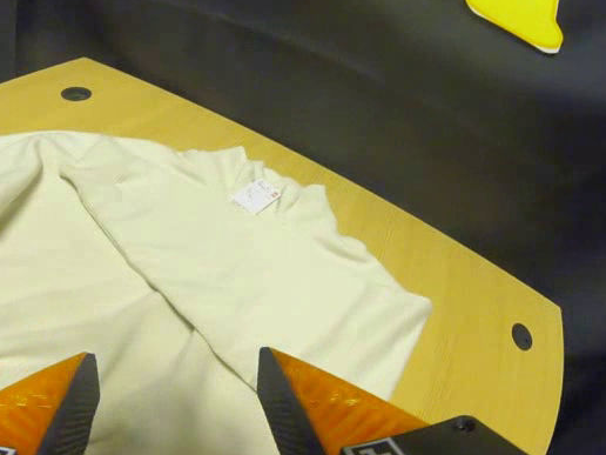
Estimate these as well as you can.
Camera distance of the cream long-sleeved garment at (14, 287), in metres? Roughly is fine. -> ~0.25 metres
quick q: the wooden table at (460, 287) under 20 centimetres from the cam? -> No
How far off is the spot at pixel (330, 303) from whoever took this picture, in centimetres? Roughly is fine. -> ~38 centimetres
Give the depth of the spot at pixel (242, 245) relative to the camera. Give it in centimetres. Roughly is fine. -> ~39 centimetres
